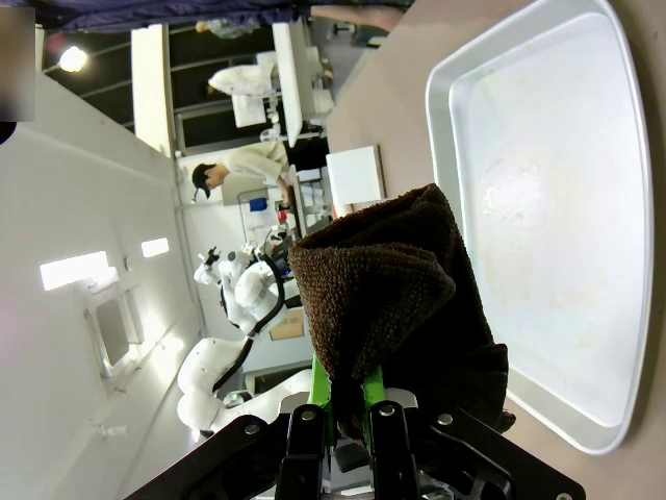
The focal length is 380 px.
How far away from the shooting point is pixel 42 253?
2083mm

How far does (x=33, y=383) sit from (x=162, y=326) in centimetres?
260.1

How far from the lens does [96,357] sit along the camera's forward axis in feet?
8.31

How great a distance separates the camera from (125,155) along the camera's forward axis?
3.98m

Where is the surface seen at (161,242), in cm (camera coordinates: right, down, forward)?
(-239.1, -22.1, 493.9)

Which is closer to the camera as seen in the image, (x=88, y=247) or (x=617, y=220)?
(x=617, y=220)

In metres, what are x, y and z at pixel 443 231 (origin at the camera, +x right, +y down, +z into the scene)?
(0.042, -0.010, 0.140)

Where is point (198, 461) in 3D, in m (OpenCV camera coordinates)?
(-0.033, 0.050, 0.081)

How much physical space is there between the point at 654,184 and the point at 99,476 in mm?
3015

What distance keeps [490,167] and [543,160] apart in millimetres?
85

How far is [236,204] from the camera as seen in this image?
6.22 metres

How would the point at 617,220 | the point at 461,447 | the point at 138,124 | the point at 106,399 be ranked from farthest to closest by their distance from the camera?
the point at 138,124
the point at 106,399
the point at 617,220
the point at 461,447

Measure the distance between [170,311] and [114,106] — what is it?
12.131 feet

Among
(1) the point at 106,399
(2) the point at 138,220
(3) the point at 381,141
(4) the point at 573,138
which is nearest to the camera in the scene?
(4) the point at 573,138

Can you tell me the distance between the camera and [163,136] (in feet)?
19.17

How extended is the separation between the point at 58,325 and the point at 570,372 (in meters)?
2.84

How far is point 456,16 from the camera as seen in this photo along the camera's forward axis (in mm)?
360

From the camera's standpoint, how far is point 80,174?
281.1 centimetres

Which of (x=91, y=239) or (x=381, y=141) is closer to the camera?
(x=381, y=141)

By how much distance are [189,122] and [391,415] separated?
7.23m

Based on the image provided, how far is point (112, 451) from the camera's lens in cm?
229.9

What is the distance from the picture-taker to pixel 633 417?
8.28 inches

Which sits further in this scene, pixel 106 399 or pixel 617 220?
pixel 106 399
